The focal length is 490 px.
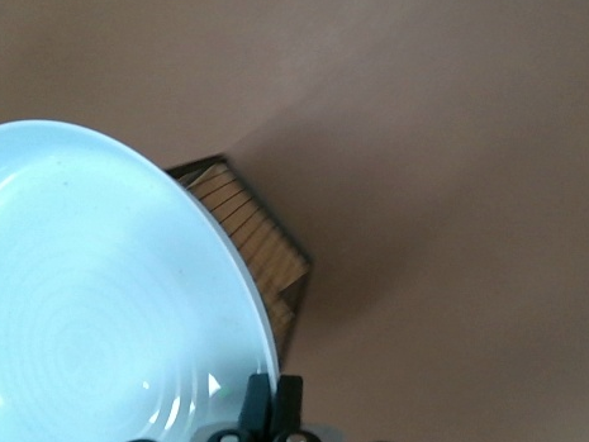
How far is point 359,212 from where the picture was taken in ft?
1.76

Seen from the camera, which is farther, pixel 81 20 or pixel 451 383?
pixel 451 383

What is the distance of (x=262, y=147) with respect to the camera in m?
0.53

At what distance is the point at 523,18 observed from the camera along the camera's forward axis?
0.47 metres

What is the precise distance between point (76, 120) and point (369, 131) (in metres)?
0.32

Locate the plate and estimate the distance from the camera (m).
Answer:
(69, 317), 0.184 m

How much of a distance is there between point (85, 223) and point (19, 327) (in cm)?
5.4

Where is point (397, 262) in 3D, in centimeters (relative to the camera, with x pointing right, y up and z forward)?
(11.5, -4.7, 54.4)

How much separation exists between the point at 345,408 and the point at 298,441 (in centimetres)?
51.1

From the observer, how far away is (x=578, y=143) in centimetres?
49.2

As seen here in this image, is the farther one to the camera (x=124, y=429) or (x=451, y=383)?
(x=451, y=383)

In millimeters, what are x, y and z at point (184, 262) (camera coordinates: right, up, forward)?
(-37, -14, 167)

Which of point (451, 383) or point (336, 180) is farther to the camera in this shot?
point (451, 383)

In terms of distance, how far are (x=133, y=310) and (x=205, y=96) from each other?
1.287ft

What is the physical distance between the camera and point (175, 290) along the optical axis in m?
0.17

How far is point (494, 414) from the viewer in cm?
57.0

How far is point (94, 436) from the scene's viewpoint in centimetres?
18.5

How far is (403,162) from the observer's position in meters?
0.52
